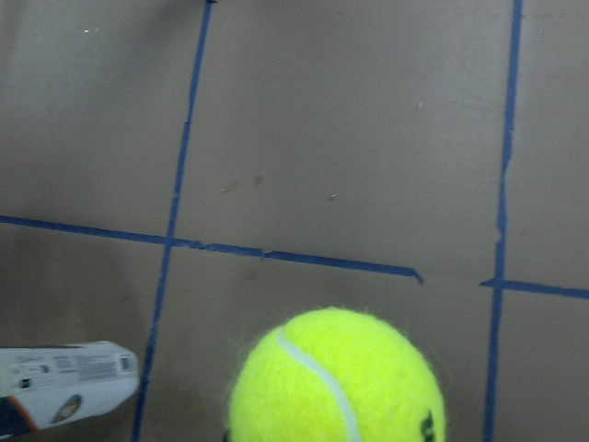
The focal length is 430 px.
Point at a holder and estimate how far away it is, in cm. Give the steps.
Location: (64, 378)
Edges: (65, 346), (70, 422)
Size in pixels = sqrt((70 - 65)^2 + (422 - 346)^2) = 76 px
Physical size ≈ 7.5 cm
Distance = focal length * physical size / size in pixels = 430 * 7.5 / 76 = 42.4 cm
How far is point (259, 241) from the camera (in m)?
0.525
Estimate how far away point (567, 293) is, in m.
0.447
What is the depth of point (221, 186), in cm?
54.8
